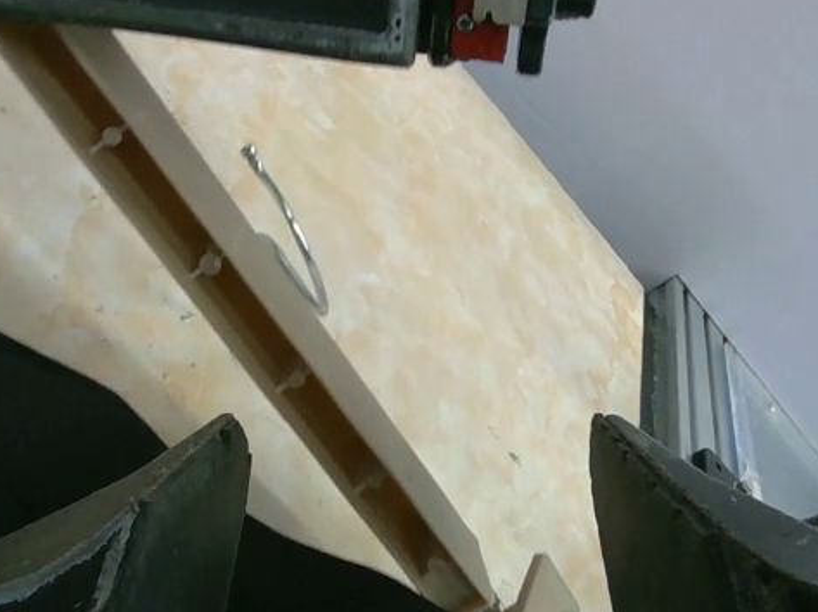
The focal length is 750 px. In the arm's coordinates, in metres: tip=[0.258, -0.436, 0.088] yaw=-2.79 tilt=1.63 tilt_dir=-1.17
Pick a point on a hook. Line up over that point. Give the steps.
Hook: pixel (249, 147)
Spot straight below the gripper: (404, 443)
Gap right in the picture ≈ -0.026 m
Gap up in the picture ≈ 0.162 m
Picture right, in the arm's axes = (cos(yaw), sin(yaw)) = (cos(-2.79), sin(-2.79)) = (-0.939, -0.344)
Picture up, in the arm's axes = (-sin(yaw), cos(yaw)) = (0.344, -0.939)
Move = gap right * picture right + gap up * picture up = -0.026 * (-0.939, -0.344) + 0.162 * (0.344, -0.939) = (0.080, -0.143) m
New position = tip + move = (0.258, -0.436) + (0.080, -0.143) = (0.338, -0.579) m
Distance to move = sqrt(0.080^2 + (-0.143)^2) = 0.164 m
Lined up before moving (within 0.02 m)? 0.164 >= 0.02, so no
